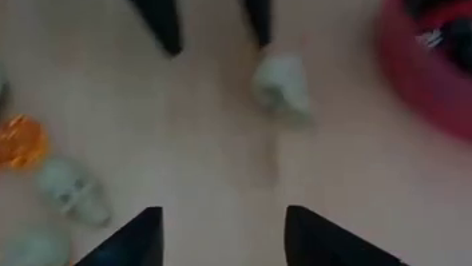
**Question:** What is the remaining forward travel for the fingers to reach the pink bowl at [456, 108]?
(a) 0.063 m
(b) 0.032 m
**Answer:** (a)

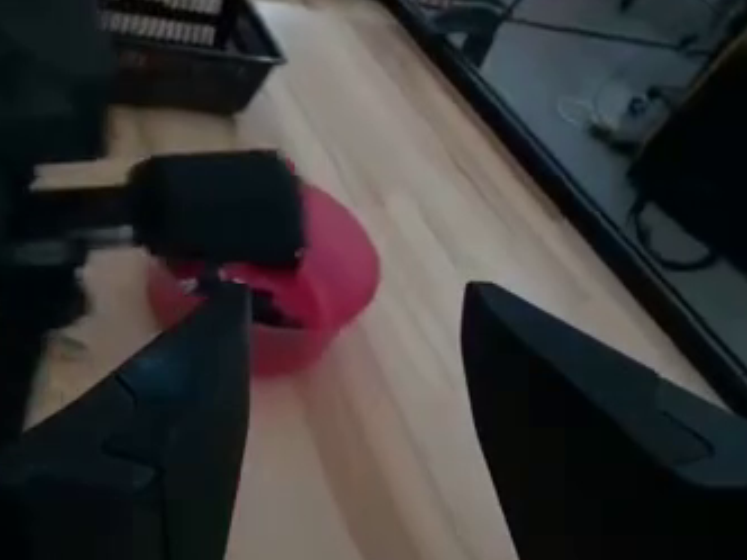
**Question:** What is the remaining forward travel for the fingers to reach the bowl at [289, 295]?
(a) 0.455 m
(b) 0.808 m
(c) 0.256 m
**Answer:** (c)

